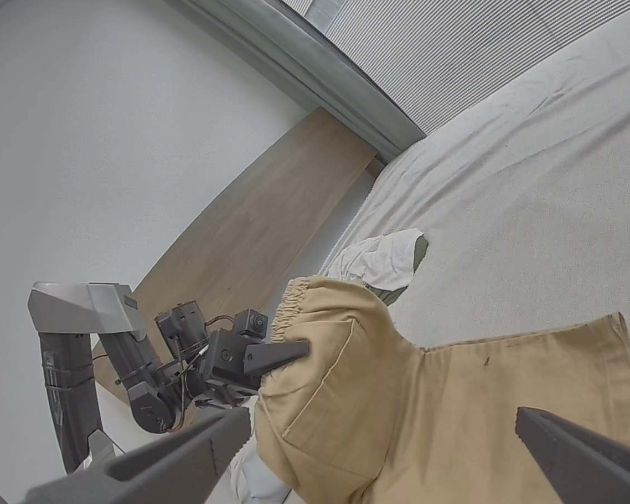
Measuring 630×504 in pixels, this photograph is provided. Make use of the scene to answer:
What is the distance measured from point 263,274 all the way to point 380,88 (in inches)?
40.40

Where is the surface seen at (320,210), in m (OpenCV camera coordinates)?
(0.022, -0.180, 1.246)

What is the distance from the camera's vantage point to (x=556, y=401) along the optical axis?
0.158 metres

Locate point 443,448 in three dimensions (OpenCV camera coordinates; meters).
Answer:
(0.118, 0.195, 0.226)

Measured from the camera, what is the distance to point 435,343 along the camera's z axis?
0.340 metres

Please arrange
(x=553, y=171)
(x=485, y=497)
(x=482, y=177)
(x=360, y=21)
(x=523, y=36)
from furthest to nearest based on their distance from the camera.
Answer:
1. (x=360, y=21)
2. (x=523, y=36)
3. (x=482, y=177)
4. (x=553, y=171)
5. (x=485, y=497)

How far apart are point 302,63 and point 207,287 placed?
3.454 feet

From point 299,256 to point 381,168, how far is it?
69.3 centimetres

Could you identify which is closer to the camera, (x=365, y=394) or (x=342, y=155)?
(x=365, y=394)

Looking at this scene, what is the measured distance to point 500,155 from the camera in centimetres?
49.3

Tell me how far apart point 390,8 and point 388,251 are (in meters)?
1.104

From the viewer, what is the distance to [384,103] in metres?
1.228

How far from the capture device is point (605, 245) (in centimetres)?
19.2

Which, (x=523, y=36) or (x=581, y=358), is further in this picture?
(x=523, y=36)

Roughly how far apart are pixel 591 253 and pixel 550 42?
1059 millimetres

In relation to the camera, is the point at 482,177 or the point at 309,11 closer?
the point at 482,177

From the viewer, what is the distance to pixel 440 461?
0.218m

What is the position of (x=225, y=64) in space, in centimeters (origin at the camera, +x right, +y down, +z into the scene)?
(-49.4, -94.9, 134.7)

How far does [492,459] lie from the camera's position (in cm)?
17.4

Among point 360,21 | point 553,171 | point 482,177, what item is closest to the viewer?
point 553,171

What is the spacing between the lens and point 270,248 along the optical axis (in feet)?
3.676

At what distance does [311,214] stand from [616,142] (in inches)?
42.07

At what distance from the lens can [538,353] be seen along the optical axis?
19.3 cm
